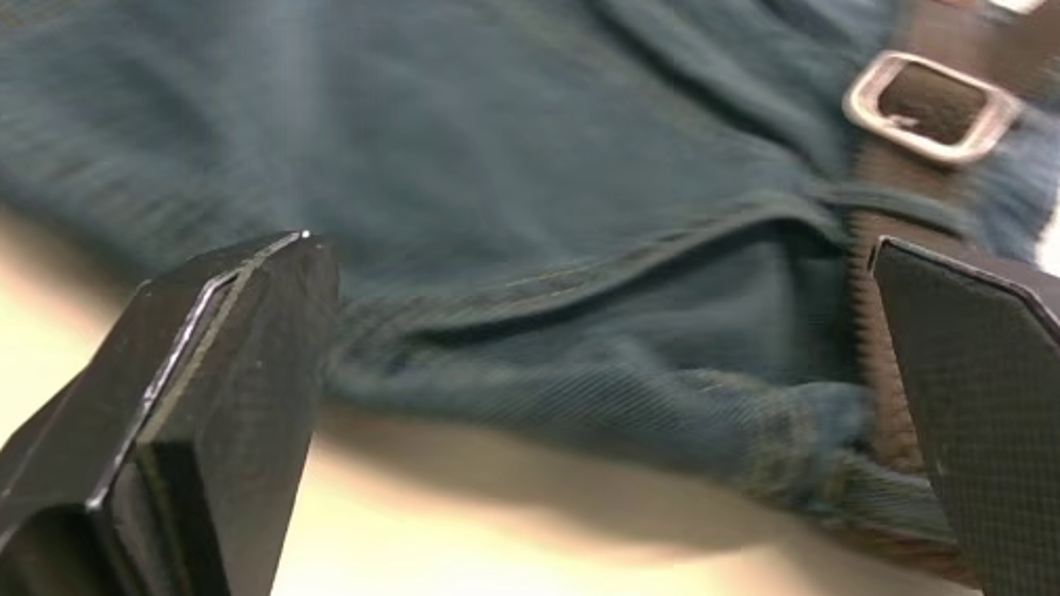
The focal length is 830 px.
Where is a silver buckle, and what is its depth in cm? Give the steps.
Location: (998, 114)
Edge pixels: (857, 80), (999, 137)
Span in pixels = √((999 - 857)² + (137 - 80)²) = 153 px
Physical span ≈ 4.7 cm
Depth = focal length · physical span / span in pixels = 830 · 4.7 / 153 = 25.5 cm
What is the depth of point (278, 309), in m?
0.077
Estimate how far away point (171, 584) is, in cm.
6.3
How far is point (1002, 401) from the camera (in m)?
0.074
